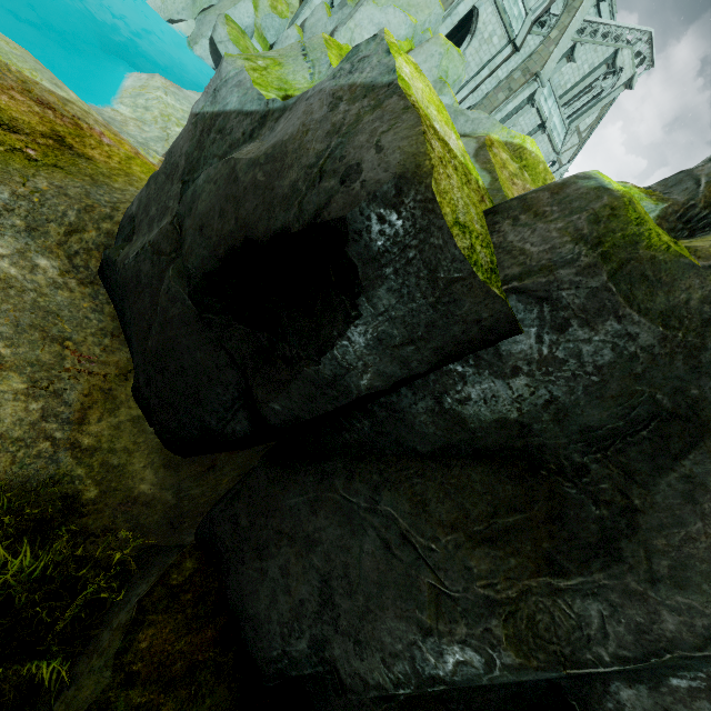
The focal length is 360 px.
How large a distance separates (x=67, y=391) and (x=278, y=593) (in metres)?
3.59

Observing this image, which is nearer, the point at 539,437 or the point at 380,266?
the point at 380,266

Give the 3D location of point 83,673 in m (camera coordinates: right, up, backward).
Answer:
(-2.15, -2.52, -2.81)

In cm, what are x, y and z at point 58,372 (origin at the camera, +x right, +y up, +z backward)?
(-372, -22, -445)

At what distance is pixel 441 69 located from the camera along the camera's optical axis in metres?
15.1

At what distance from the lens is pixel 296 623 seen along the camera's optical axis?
10.1 feet

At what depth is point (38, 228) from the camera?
16.1 ft

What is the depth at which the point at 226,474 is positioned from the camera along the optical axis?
4273 millimetres

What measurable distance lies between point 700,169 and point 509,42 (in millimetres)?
28732

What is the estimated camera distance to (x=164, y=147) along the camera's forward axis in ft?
41.9

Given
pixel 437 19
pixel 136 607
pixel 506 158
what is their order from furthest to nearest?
pixel 437 19 > pixel 506 158 > pixel 136 607

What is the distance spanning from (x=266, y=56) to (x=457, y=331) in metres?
4.02

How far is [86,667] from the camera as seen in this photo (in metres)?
2.85

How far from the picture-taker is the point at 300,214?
208 cm

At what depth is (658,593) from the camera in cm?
175

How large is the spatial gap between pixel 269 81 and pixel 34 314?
4031mm

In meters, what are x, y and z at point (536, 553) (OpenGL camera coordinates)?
(1.10, -1.21, -2.17)

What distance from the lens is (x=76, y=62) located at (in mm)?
14125

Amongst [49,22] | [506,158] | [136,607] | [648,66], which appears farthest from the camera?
[648,66]

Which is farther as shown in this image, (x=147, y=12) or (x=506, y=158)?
(x=147, y=12)

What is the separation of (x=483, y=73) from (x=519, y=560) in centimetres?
3086

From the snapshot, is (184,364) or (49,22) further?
(49,22)

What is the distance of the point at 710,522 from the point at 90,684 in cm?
428
